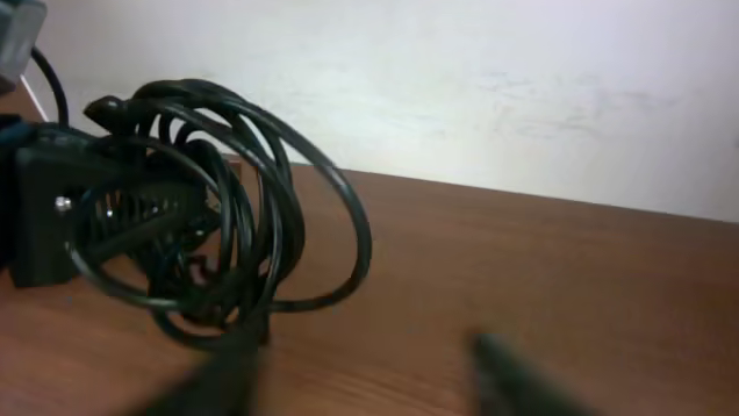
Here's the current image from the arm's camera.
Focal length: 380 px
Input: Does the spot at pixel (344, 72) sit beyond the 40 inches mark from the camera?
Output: No.
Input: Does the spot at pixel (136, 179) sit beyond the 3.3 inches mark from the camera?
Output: Yes.
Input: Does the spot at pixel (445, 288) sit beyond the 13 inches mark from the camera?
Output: Yes.
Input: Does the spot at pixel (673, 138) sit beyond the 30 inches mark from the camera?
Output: No.
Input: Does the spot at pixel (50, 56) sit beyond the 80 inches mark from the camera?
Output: No.
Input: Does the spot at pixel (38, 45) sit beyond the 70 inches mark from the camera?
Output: No.
